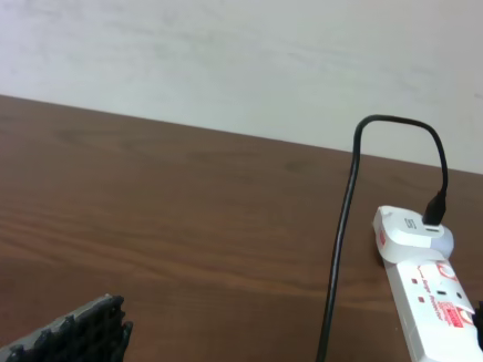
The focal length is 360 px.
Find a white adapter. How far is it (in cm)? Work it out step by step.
Position in the image: (415, 245)
Edges: (397, 310), (464, 291)
Span in the image = sqrt((464 - 397)**2 + (310 - 291)**2) = 70 px
True span ~ 6.0 cm
Depth = focal length * true span / span in the image = 360 * 6.0 / 70 = 30.9 cm
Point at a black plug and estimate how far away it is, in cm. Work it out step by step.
Position in the image: (435, 209)
Edges: (429, 225), (442, 192)
Span in the image = sqrt((442 - 429)**2 + (225 - 192)**2) = 35 px
True span ~ 3.5 cm
Depth = focal length * true span / span in the image = 360 * 3.5 / 35 = 36.0 cm
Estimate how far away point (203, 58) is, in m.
0.553
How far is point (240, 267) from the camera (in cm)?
34.2
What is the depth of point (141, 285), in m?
0.308
